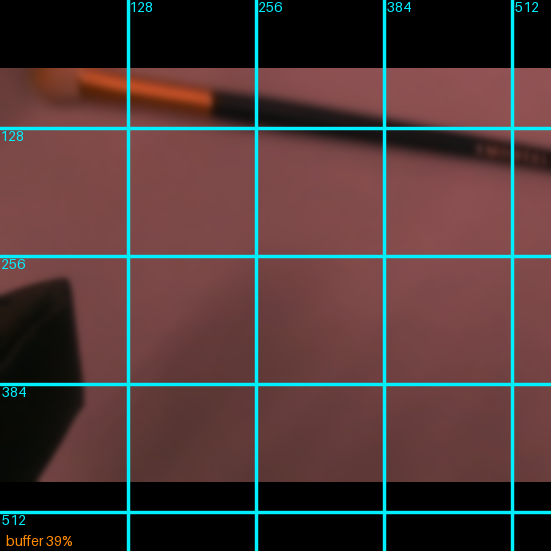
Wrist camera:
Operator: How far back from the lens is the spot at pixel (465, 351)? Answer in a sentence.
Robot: The depth of the spot at pixel (465, 351) is 15.1 cm.
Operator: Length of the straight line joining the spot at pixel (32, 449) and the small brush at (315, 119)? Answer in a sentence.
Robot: The spot at pixel (32, 449) and the small brush at (315, 119) sit about 10.9 cm from each other.
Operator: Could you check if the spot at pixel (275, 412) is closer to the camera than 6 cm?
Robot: nope
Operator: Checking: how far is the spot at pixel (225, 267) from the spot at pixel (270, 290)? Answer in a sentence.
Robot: distance from the spot at pixel (225, 267) to the spot at pixel (270, 290) is roughly 1.3 cm
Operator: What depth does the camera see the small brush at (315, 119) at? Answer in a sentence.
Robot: Measured from the camera, the small brush at (315, 119) is 15.4 cm away.
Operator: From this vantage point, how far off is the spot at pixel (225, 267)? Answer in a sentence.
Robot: The distance from the camera to the spot at pixel (225, 267) is 15.1 cm.
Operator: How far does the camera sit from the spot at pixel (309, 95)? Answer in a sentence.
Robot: From the lens, the spot at pixel (309, 95) is about 15.7 cm away.
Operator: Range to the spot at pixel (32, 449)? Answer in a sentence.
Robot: Measured from the camera, the spot at pixel (32, 449) is 7.7 cm away.
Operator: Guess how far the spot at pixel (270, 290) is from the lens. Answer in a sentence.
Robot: Seen from the camera, the spot at pixel (270, 290) lies at a depth of 15.1 cm.
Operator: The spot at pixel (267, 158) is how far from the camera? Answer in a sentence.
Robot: The spot at pixel (267, 158) appears at a camera distance of 15.5 cm.
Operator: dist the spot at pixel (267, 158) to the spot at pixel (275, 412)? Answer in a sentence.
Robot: The distance from the spot at pixel (267, 158) to the spot at pixel (275, 412) is 6.7 cm.
